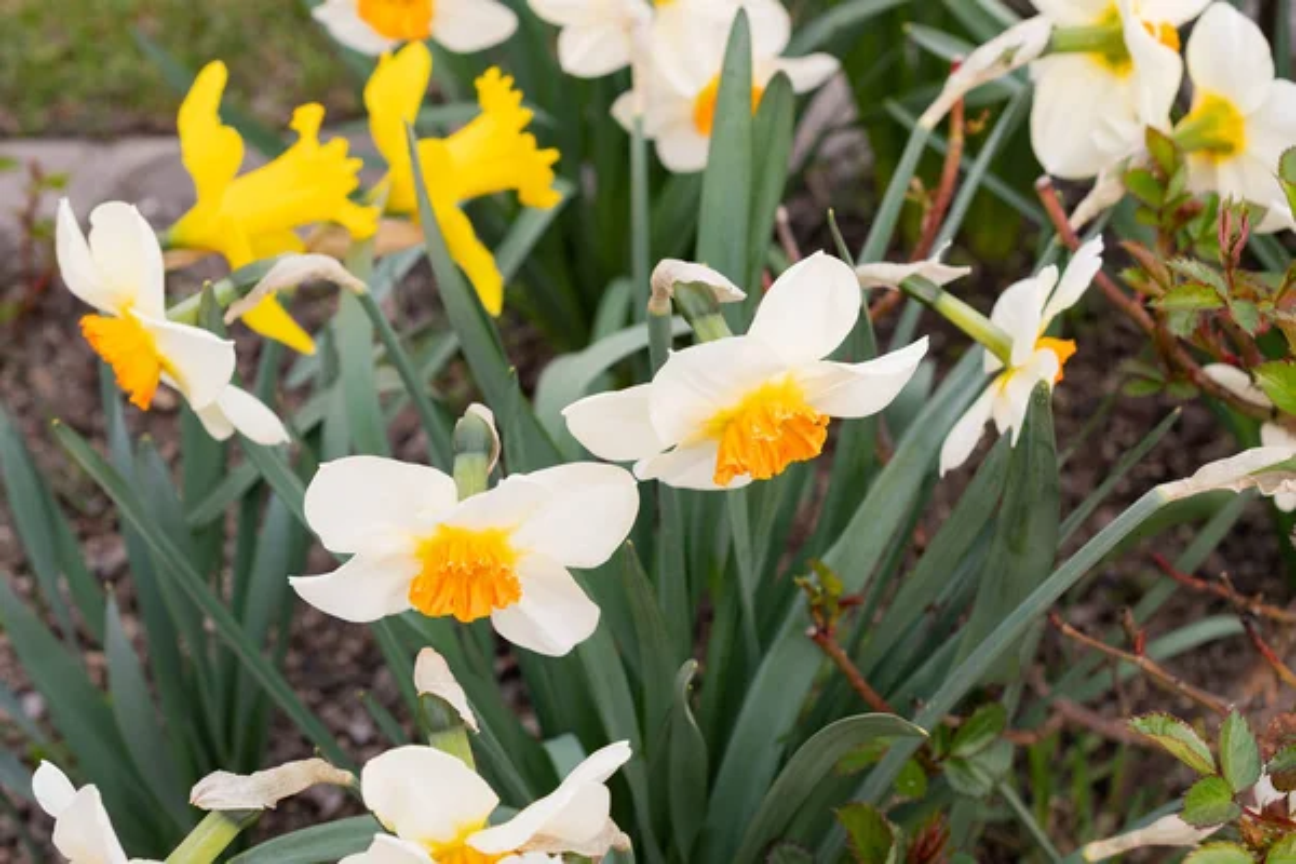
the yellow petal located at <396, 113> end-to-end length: 5 cm.
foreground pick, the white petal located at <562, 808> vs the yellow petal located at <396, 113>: The white petal.
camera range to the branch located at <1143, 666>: 60 cm.
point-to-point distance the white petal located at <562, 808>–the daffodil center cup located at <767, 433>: 9 cm.
